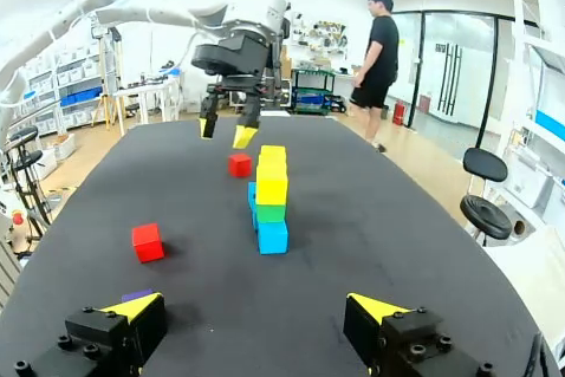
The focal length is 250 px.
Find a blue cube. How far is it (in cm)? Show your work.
Position in the image: (273, 233)
Edge pixels: (273, 223), (273, 253)
Span in pixels = 253 − 223 = 30 px
Actual span ≈ 3.5 cm
Distance = focal length × actual span ÷ span in pixels = 250 × 3.5 ÷ 30 = 29.2 cm
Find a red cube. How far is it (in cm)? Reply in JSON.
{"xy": [147, 242], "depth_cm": 24.6}
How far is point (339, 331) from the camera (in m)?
0.201
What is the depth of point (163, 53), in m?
3.332
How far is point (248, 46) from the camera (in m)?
0.320
